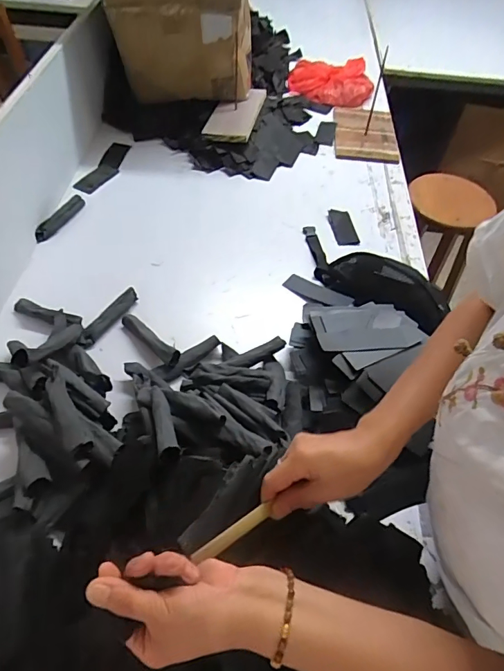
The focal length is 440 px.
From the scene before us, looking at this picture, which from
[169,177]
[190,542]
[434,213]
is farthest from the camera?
[434,213]

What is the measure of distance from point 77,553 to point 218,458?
0.697 ft

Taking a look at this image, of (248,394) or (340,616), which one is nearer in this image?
(340,616)

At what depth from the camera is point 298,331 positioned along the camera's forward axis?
82.6 centimetres

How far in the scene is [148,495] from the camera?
58.6 cm

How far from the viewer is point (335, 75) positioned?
1489 millimetres

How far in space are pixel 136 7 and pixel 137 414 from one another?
98.9cm

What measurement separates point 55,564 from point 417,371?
505 millimetres

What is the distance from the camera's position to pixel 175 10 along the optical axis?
1.107 m

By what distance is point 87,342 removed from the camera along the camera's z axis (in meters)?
0.823

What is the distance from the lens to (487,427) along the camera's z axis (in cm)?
31.1

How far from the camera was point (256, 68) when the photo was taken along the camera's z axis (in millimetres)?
1477

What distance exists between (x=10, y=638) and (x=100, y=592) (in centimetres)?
29.4

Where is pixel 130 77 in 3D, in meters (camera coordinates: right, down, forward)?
(-0.332, -0.704, 1.192)

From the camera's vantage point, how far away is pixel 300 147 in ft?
4.173

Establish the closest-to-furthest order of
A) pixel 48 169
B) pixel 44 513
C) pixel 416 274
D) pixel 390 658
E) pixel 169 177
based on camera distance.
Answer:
pixel 390 658 → pixel 44 513 → pixel 416 274 → pixel 48 169 → pixel 169 177

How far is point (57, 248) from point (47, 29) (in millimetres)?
1498

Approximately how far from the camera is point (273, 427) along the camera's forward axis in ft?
2.224

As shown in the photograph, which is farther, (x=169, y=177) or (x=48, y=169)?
(x=169, y=177)

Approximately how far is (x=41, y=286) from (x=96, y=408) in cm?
40.9

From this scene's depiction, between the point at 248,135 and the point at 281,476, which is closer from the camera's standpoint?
the point at 281,476

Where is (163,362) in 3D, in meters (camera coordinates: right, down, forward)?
(-0.160, 0.048, 0.793)

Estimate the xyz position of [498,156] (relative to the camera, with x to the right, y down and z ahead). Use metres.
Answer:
(1.031, -0.750, 1.829)
